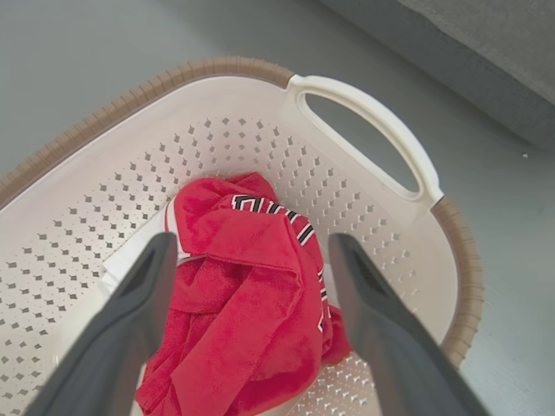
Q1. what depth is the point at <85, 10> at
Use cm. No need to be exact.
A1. 47 cm

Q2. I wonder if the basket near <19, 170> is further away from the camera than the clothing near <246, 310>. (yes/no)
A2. no

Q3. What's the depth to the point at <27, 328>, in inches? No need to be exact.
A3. 12 in

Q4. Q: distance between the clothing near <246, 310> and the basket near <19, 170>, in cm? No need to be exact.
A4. 17 cm

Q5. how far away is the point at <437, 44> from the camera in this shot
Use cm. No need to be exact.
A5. 35 cm

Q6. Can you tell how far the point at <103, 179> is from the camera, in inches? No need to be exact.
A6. 10 in

